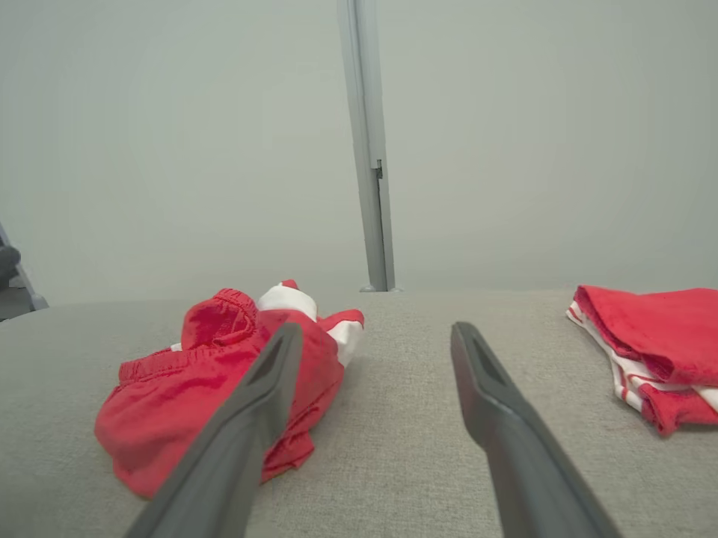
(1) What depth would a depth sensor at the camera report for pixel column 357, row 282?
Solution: 83.3 cm
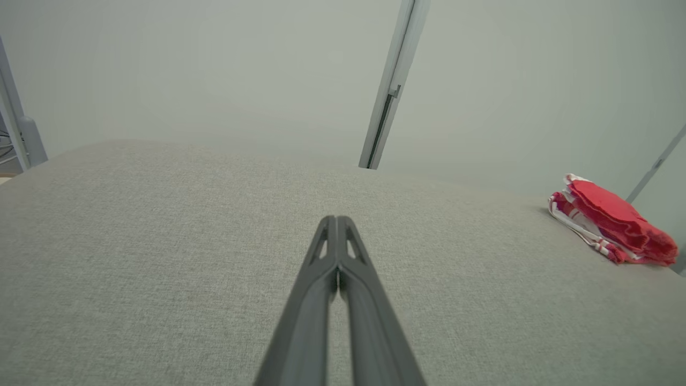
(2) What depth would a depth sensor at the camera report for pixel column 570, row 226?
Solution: 47.0 cm
